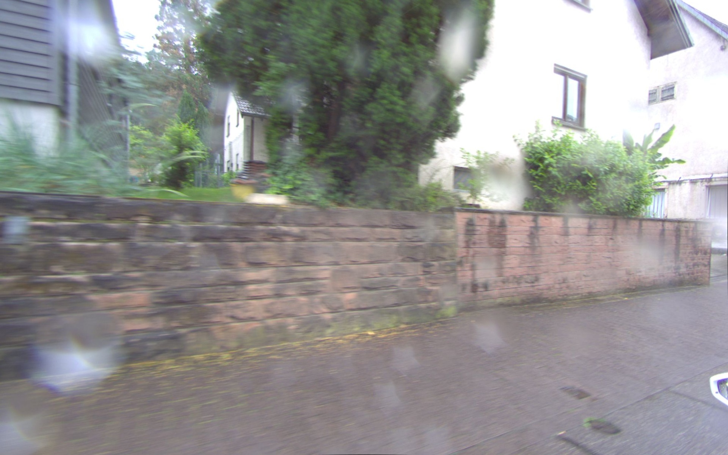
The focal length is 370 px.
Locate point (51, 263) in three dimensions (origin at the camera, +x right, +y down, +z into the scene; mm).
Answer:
(-2612, 266, 3093)

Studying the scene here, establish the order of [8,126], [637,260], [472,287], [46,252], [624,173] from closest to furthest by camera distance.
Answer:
[46,252]
[8,126]
[472,287]
[624,173]
[637,260]

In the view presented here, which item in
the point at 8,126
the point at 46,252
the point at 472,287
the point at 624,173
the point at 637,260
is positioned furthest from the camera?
the point at 637,260

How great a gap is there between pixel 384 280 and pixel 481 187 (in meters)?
3.62

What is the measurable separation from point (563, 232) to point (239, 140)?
18.0 meters

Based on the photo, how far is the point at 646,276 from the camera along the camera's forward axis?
834 centimetres

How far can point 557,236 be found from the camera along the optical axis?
262 inches

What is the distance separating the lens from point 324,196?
15.6ft

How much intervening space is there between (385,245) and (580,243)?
14.6ft

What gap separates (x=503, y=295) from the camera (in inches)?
235

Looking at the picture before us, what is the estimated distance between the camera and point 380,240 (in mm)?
4790

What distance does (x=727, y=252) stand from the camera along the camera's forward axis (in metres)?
16.5

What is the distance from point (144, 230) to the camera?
3447 mm

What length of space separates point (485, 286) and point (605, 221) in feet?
11.5

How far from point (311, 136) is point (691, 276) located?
1051 centimetres

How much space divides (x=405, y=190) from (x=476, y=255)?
1.44 meters

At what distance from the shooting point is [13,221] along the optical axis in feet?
9.86

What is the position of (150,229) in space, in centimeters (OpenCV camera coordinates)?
(-203, -1, 350)

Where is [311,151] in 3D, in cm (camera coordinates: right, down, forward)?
(-70, -95, 469)

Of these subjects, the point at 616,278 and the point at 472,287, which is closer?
the point at 472,287

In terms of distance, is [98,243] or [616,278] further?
[616,278]

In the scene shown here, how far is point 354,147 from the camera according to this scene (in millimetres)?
5123

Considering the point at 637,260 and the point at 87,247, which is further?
the point at 637,260
